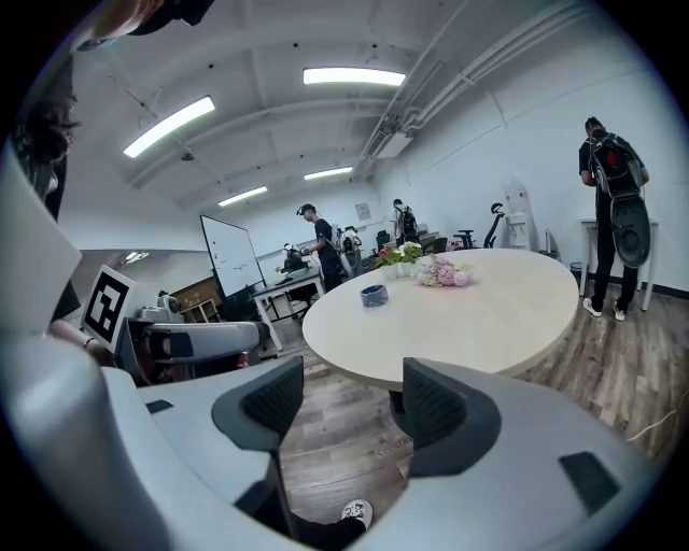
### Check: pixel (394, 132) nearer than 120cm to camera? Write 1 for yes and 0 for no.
0

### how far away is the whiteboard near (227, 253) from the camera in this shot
approx. 175cm

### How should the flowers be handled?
Hold them gently and low down, so the soft petals aren't crushed.

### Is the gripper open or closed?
The gripper is open, with a clear gap between its jaws.

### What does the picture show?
A fisheye view past grey gripper jaws shows a pale round table with flowers and a blue roll on it, in a white room where several people are standing and working.

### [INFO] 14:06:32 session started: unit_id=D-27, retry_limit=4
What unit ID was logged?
The logged unit ID was D-27.

